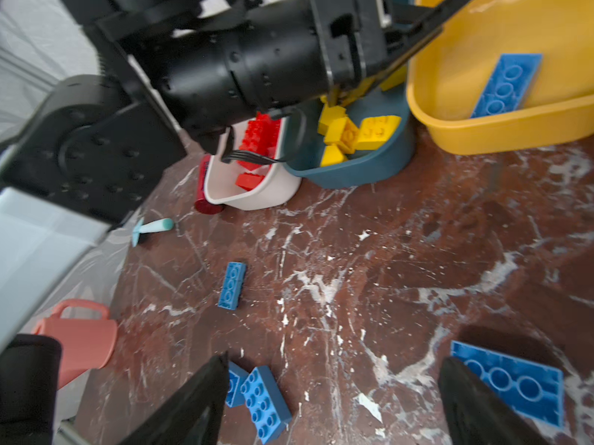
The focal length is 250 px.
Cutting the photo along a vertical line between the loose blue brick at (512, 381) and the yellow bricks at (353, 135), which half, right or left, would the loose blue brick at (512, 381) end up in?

right

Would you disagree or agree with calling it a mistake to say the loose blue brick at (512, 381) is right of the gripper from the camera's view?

disagree

